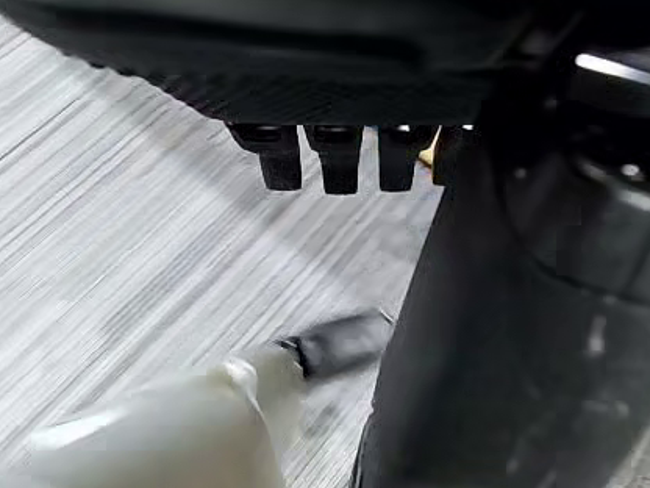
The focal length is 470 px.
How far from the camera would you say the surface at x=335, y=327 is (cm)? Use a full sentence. From the lens, the surface at x=335, y=327 is about 59.9 cm away.
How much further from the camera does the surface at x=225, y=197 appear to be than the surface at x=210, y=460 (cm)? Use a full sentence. The range offset of the surface at x=225, y=197 beyond the surface at x=210, y=460 is 51.3 cm.
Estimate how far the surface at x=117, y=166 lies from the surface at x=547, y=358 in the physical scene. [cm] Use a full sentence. Going straight from the surface at x=547, y=358 to the surface at x=117, y=166 covers 71.9 cm.
